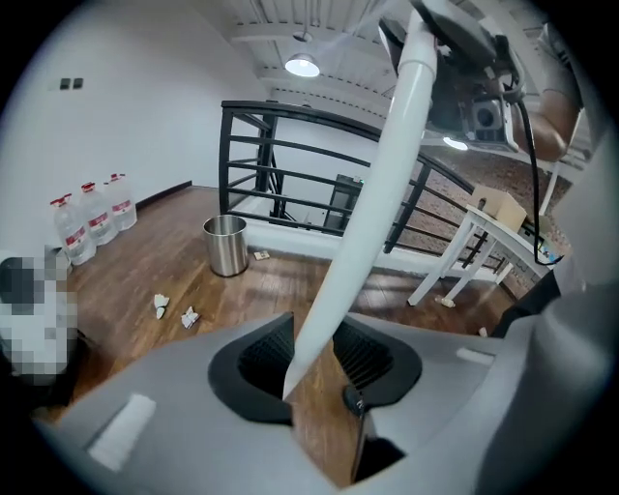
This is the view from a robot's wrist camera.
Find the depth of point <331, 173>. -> 526.1 centimeters
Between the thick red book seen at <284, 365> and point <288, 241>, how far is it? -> not visible
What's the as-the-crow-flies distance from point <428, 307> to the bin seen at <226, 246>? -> 147.6 centimeters
